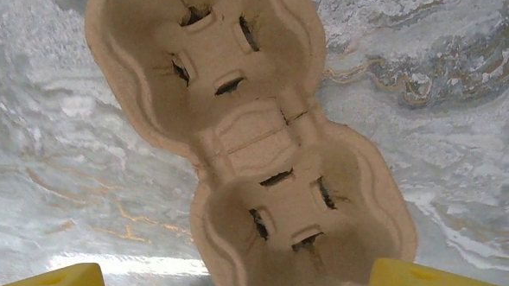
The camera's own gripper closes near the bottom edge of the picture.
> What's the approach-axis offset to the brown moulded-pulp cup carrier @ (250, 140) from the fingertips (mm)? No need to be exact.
83
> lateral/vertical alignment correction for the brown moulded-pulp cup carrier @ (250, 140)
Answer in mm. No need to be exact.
7 right, 5 up
